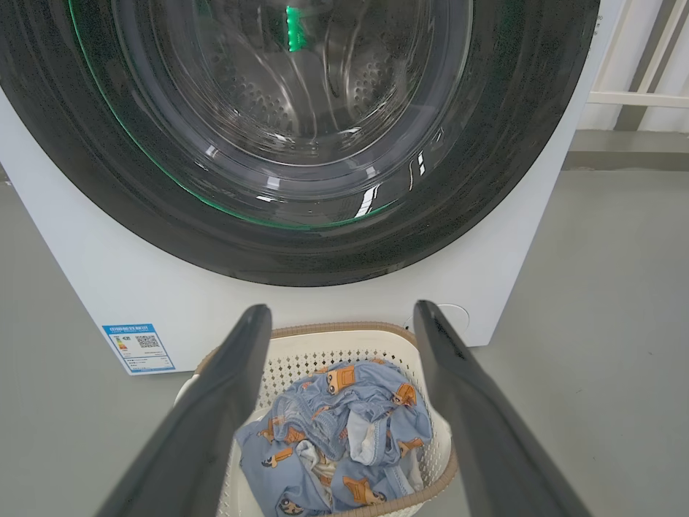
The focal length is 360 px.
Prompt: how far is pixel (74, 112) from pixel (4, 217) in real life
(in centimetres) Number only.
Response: 91.6

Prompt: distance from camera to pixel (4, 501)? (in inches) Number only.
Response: 17.0

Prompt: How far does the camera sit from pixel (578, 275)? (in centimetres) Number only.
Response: 77.4

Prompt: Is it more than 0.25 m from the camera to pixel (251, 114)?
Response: yes

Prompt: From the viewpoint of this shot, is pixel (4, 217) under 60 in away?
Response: yes

